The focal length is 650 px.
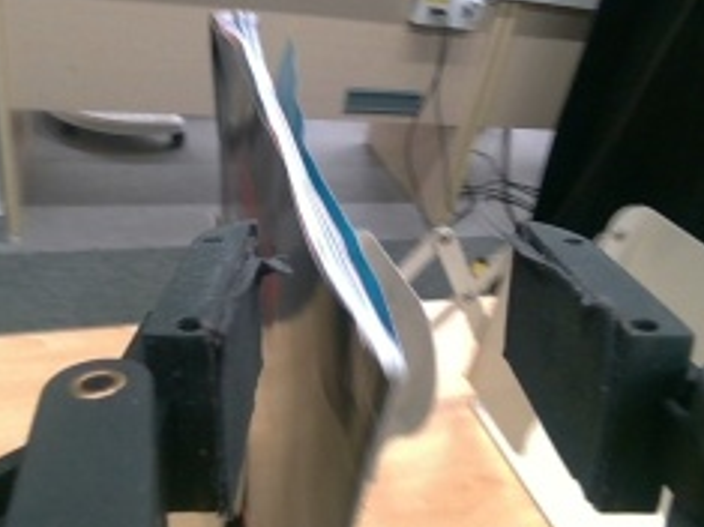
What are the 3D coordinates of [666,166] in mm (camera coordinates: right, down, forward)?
(774, -242, 1632)

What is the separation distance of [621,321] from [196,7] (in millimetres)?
1478

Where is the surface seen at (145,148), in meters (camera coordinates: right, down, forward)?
(-0.667, -0.371, 2.045)

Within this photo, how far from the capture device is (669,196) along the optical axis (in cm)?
167.6

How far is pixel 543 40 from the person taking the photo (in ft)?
5.70

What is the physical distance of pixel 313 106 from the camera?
5.377 feet

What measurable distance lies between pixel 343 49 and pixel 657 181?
33.59 inches

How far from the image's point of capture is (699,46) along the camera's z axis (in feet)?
4.75

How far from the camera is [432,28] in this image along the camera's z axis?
63.34 inches

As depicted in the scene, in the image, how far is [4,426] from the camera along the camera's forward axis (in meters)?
0.40

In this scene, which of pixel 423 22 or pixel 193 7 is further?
pixel 423 22

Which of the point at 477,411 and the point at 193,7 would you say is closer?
the point at 477,411

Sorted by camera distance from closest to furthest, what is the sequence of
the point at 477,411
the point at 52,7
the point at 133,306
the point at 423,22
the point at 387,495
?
the point at 387,495, the point at 477,411, the point at 52,7, the point at 133,306, the point at 423,22

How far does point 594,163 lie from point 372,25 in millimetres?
628

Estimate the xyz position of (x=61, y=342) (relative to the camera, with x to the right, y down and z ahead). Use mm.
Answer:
(-213, 58, 467)

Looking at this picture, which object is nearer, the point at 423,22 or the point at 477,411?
the point at 477,411

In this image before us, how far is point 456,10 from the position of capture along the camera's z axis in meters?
1.58

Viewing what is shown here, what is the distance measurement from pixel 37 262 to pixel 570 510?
1401 mm

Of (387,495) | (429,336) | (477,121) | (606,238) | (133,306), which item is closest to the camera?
(429,336)

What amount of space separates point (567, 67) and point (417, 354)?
5.543 ft

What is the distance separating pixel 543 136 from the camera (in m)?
2.21

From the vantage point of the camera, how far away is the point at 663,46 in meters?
1.43

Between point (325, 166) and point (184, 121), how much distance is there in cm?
54.6
